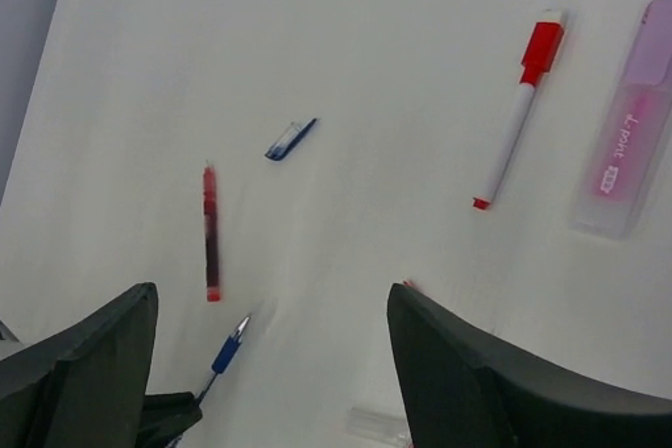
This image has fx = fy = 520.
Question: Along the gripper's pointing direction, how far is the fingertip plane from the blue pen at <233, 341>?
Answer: 10.6cm.

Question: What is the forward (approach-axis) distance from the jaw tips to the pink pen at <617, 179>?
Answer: 9.7cm.

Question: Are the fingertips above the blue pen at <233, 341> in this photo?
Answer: Yes.

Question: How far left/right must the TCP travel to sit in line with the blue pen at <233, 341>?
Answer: Left 3.1cm.

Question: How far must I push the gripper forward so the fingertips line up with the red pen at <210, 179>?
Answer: 23.7cm.

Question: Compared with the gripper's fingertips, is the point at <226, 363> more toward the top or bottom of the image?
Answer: Bottom.

